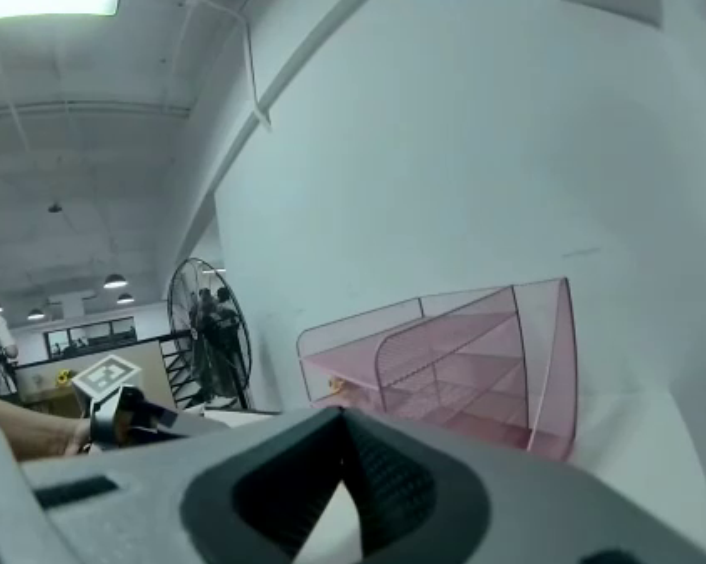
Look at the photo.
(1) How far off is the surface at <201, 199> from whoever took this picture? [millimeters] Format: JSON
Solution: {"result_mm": 1964}
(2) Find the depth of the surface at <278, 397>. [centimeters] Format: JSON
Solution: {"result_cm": 147.6}
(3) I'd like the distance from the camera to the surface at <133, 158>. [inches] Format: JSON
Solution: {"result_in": 99.6}
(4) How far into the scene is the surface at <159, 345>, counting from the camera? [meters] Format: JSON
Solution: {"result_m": 2.208}
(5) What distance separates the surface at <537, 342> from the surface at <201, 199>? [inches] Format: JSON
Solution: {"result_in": 95.5}
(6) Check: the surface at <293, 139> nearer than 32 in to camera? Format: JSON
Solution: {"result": false}
